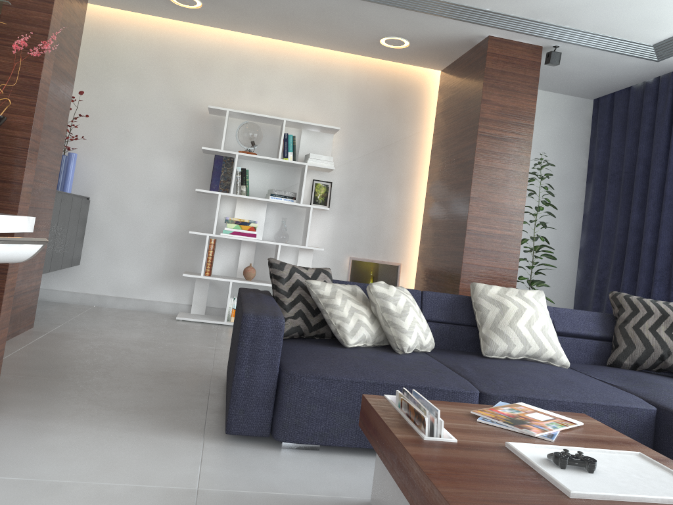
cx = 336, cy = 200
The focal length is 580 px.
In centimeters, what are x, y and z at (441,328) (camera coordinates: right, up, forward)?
(59, -72, 327)

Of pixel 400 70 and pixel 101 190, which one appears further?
pixel 400 70

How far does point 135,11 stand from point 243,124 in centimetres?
135

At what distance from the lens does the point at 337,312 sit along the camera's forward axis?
283cm

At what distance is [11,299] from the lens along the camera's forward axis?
2225 millimetres

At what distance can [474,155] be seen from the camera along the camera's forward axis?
14.5ft

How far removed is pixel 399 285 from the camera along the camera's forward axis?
547 cm

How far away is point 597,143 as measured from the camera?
5.59 m

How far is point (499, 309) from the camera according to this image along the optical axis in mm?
3169

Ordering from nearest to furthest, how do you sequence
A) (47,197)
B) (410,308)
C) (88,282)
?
1. (410,308)
2. (47,197)
3. (88,282)

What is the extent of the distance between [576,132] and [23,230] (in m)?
5.09

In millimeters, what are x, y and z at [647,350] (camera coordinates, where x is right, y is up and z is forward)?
(1745, -839, 3262)

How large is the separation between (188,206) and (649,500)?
14.4 ft

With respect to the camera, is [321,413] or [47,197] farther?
[47,197]

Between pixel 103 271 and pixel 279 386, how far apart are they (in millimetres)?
3257

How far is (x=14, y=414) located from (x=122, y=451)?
538 mm

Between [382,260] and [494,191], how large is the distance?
143cm

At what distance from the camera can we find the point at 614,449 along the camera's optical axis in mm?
1648

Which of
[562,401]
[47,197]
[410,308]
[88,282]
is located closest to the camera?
[562,401]

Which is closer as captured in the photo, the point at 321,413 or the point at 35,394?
the point at 321,413

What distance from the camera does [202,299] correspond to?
5107 mm

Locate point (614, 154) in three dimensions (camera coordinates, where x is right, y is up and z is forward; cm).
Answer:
(255, 42, 533)

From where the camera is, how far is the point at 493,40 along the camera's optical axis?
4492 mm
